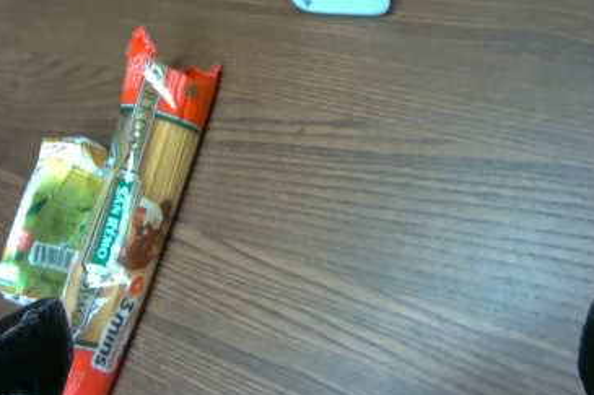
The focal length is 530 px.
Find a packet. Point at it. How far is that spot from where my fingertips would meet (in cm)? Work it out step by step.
Where the fingertips would meet: at (321, 328), depth ≈ 9.5 cm
Packet: at (166, 95), depth ≈ 42.7 cm
Forward = object depth - fingertip depth = 42.7 - 9.5 = 33.2 cm
Right of the fingertips ≈ -12.6 cm
Down from the fingertips ≈ -6.7 cm
Distance = √(forward² + right² + down²) = √(33.2² + (-12.6)² + (-6.7)²) = 36.1 cm
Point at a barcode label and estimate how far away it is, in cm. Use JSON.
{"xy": [54, 257], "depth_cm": 41.8}
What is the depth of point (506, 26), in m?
0.420
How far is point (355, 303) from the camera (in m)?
0.379
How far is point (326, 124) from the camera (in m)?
0.434
